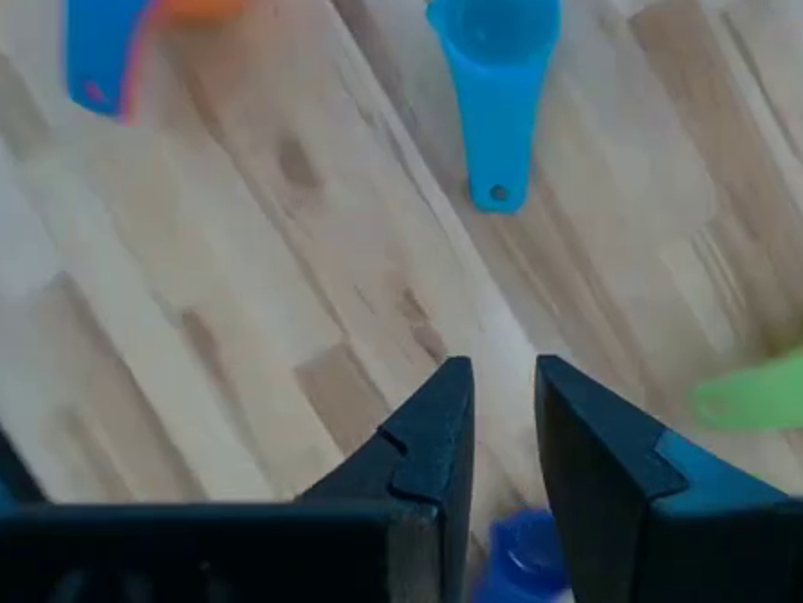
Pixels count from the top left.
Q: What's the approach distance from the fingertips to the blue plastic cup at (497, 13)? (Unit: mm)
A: 237 mm
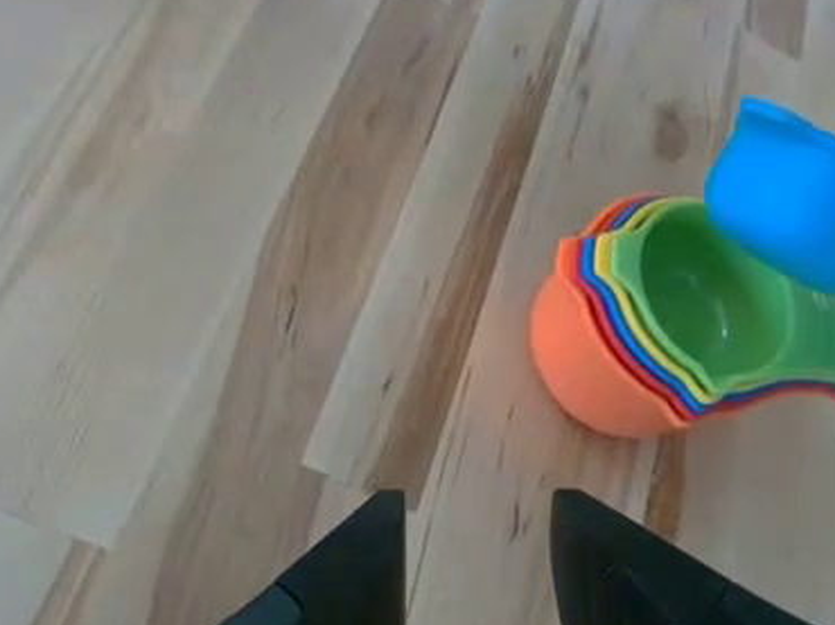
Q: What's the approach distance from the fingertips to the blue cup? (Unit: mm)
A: 95 mm
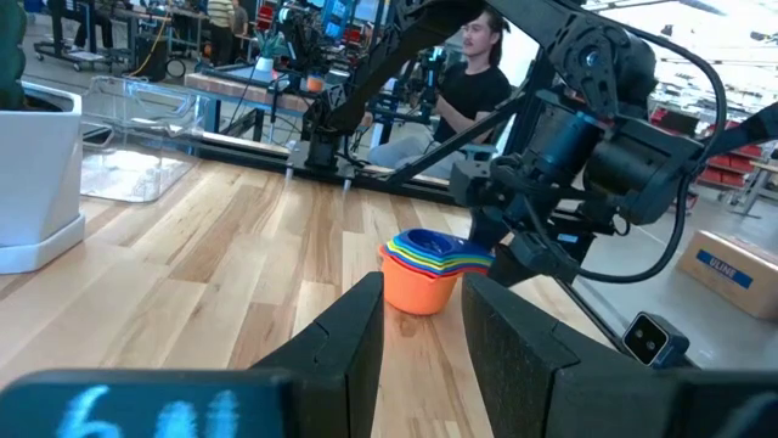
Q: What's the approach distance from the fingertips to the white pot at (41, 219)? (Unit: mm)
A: 215 mm
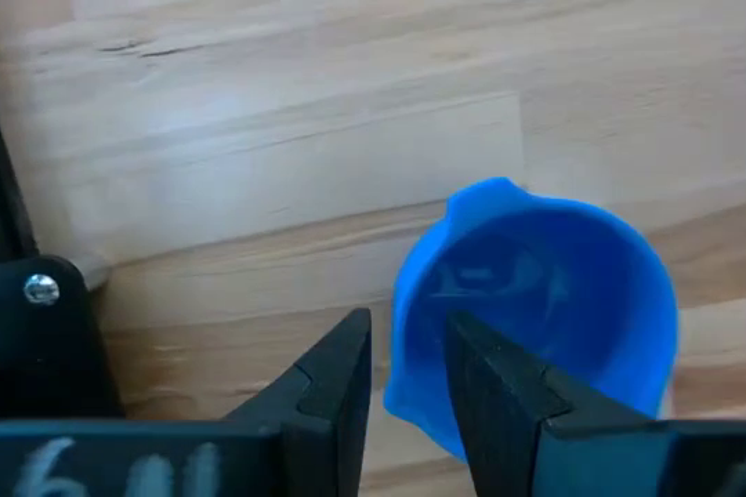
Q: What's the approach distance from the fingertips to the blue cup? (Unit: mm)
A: 41 mm
